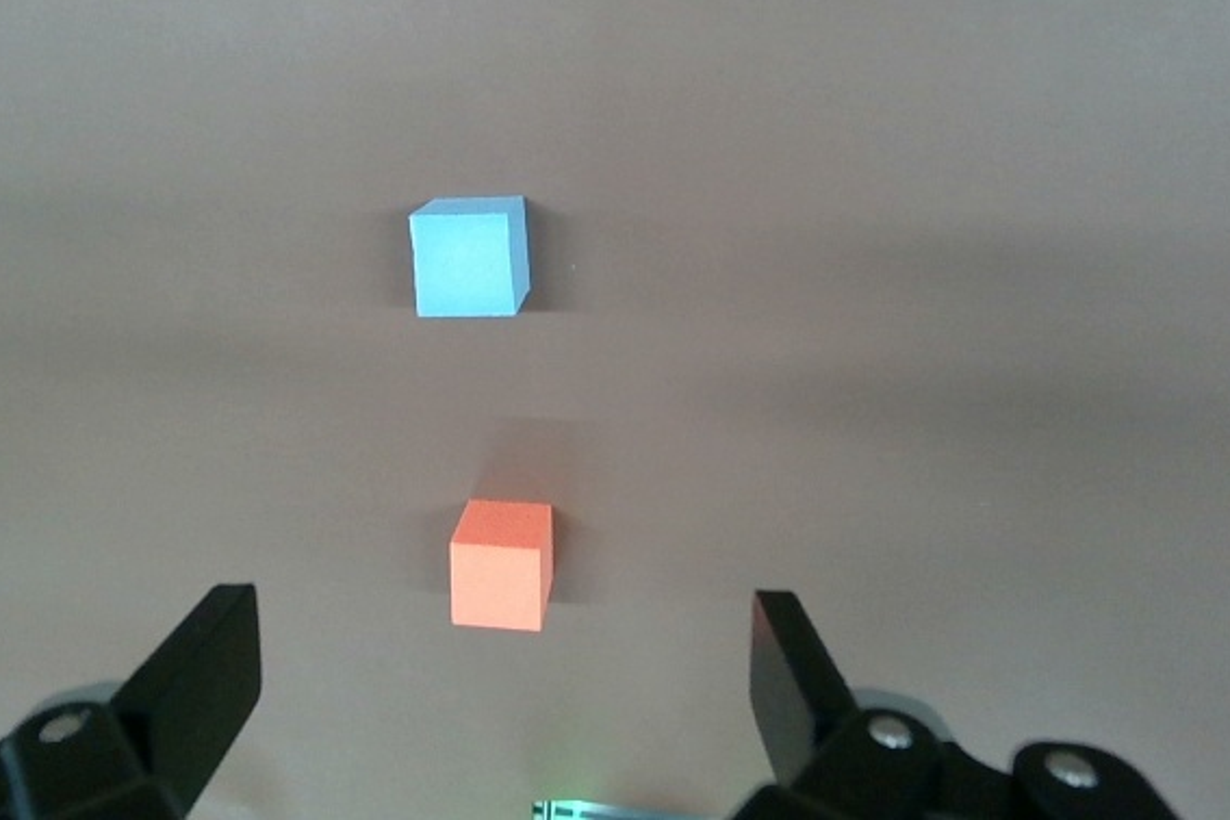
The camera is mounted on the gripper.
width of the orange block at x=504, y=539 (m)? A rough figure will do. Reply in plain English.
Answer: Roughly 0.07 m.
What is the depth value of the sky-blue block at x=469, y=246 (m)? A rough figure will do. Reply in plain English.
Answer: Maybe 0.49 m.
